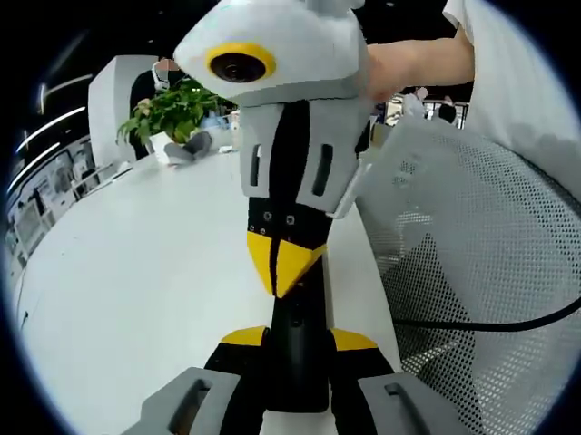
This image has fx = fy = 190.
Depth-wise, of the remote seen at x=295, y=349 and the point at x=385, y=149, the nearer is the remote seen at x=295, y=349.
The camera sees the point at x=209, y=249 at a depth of 20.1 cm.
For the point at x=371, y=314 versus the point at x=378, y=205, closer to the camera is the point at x=371, y=314.
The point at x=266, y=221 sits 12.4 cm from the camera.
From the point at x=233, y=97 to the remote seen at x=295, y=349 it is 14.9 cm.
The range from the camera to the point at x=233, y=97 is 8.3 cm.
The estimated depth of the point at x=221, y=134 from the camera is 58.8 cm.
